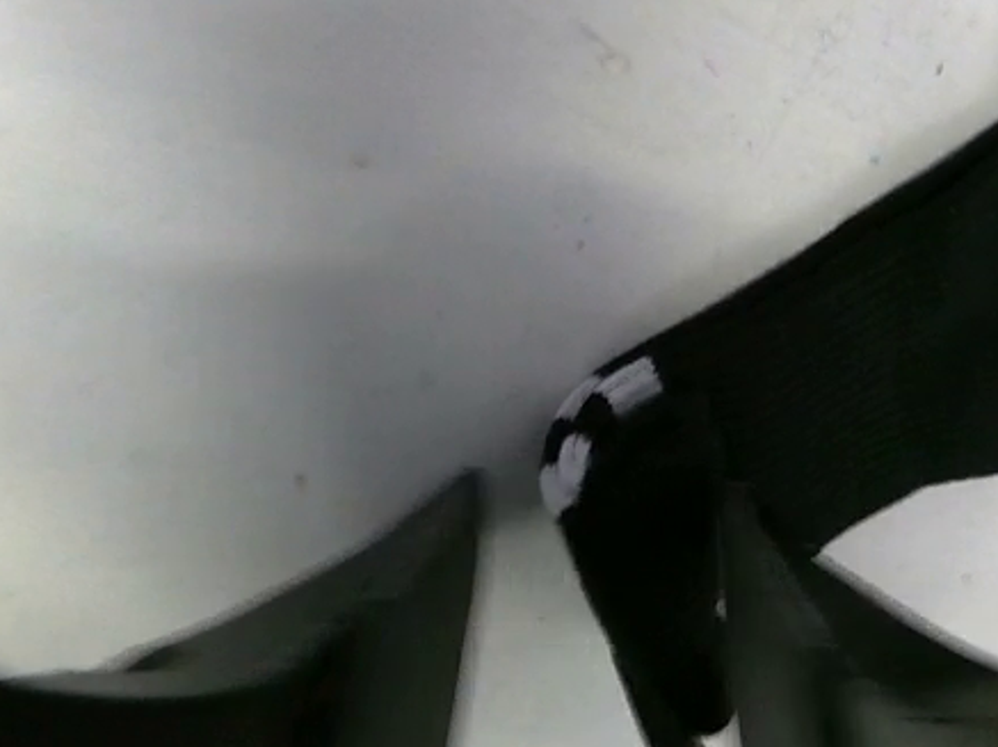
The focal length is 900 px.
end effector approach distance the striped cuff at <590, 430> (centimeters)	1
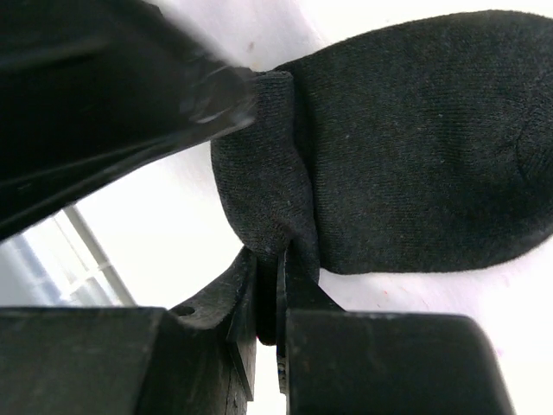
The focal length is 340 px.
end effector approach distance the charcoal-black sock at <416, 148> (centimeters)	1
